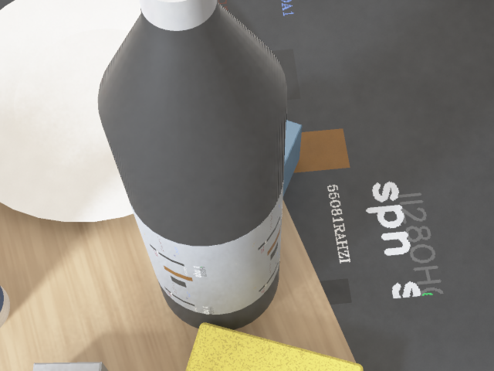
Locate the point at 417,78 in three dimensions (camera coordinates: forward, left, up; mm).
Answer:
(630, -144, 90)

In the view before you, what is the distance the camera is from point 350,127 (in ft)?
1.998

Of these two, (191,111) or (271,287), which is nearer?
(191,111)

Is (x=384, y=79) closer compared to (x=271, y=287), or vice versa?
(x=271, y=287)

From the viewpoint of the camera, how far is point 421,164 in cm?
59.2

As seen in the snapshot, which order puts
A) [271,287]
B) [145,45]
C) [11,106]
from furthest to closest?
1. [11,106]
2. [271,287]
3. [145,45]

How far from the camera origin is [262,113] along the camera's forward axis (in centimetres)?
32.6

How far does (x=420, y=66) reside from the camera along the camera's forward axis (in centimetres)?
63.6

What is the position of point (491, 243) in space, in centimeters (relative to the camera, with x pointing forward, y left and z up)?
(55.9, -18.3, -4.3)

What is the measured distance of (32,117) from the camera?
615mm

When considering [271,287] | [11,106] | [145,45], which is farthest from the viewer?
[11,106]

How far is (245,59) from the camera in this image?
313 millimetres

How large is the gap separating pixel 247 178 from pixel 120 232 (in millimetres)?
249

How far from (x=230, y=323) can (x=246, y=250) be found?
118 millimetres

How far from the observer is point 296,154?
569mm

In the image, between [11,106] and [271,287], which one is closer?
[271,287]

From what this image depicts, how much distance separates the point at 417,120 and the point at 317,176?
0.324ft

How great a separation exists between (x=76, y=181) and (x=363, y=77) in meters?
0.253

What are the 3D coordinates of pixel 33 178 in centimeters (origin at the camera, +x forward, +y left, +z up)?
(58.0, 16.6, 0.6)

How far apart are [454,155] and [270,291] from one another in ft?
0.635

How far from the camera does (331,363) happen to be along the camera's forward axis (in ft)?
1.593

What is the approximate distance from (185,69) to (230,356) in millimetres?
249

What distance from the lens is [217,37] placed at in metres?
0.297
